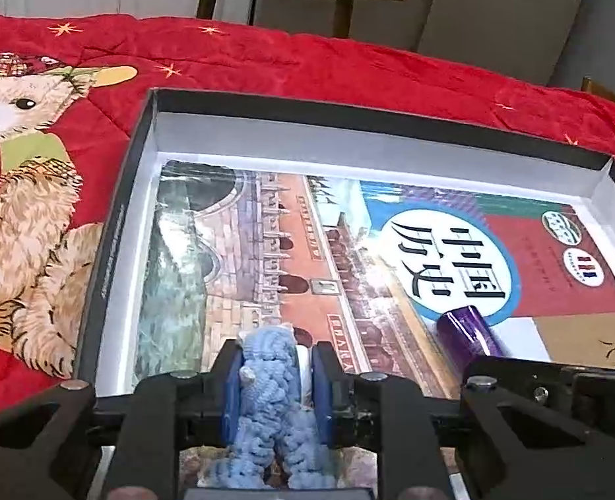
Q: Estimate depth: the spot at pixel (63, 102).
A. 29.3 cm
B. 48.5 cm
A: A
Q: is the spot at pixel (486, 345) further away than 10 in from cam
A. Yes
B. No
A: B
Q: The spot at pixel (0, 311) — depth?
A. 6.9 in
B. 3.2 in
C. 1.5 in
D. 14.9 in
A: A
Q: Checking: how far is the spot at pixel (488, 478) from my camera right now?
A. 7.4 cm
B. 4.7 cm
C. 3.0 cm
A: A
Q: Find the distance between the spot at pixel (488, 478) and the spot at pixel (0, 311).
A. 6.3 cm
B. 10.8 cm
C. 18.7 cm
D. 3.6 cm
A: C
